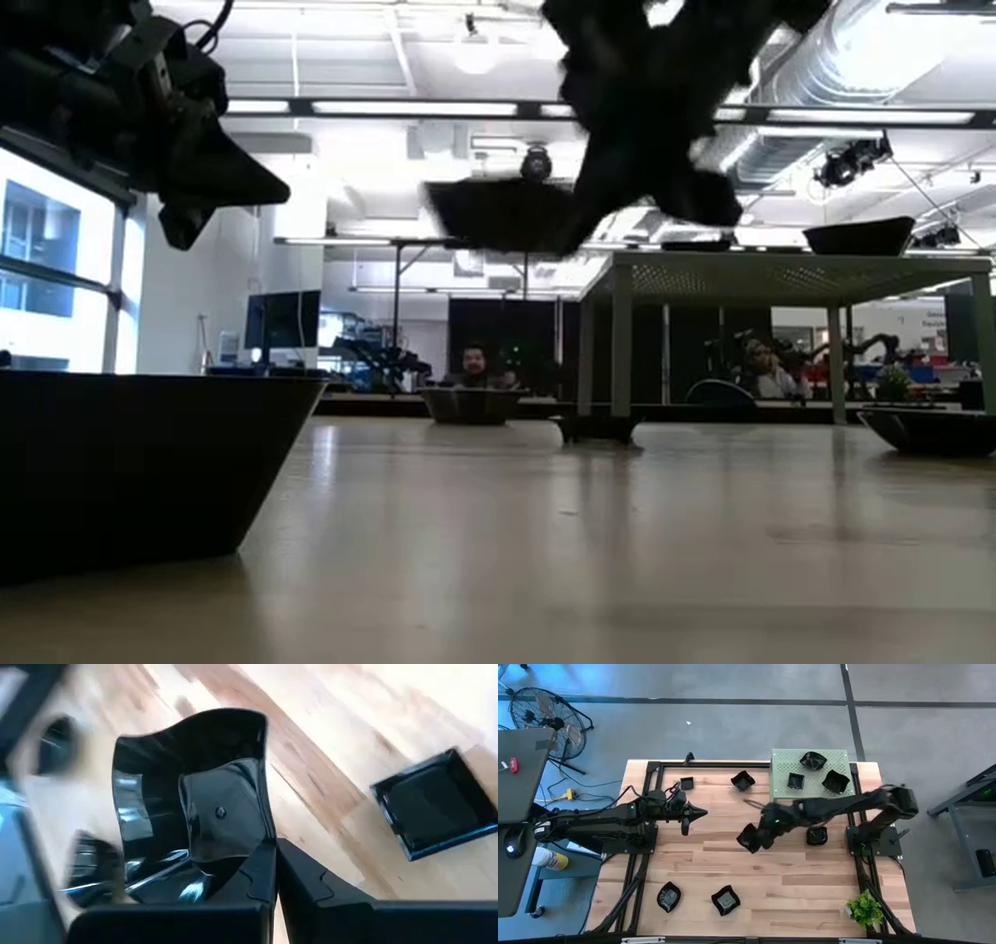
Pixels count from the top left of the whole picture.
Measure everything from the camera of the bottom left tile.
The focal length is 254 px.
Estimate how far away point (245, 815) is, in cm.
12.2
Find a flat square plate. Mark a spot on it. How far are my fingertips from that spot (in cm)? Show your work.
Where the fingertips would meet: pixel (278, 847), depth ~ 10.9 cm
Flat square plate: pixel (436, 811), depth ~ 18.3 cm
Ahead = object depth - fingertip depth = 18.3 - 10.9 = 7.4 cm
Right of the fingertips ~ 12.3 cm
Down from the fingertips ~ -1.3 cm
Distance = sqrt(ahead**2 + right**2 + down**2) = sqrt(7.4**2 + 12.3**2 + (-1.3)**2) = 14.4 cm
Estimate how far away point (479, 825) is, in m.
0.17
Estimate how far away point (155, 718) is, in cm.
32.1
